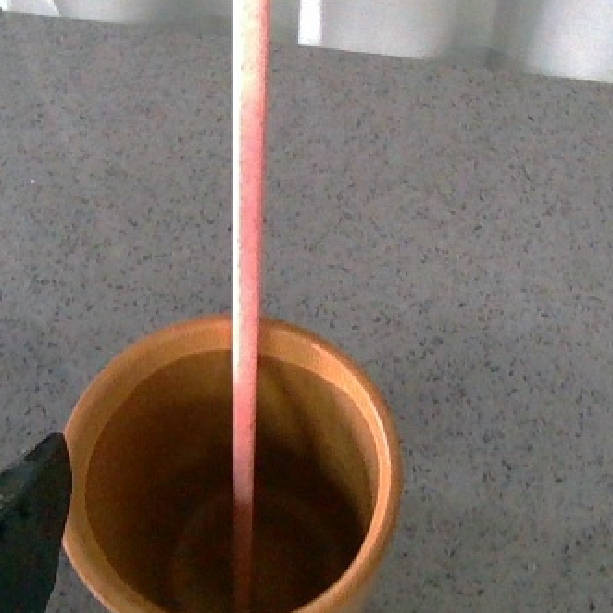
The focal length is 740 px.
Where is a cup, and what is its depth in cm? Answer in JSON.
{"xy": [306, 547], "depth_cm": 27.5}
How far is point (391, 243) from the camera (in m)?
0.365
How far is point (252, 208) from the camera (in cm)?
16.0
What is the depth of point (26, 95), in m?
0.433
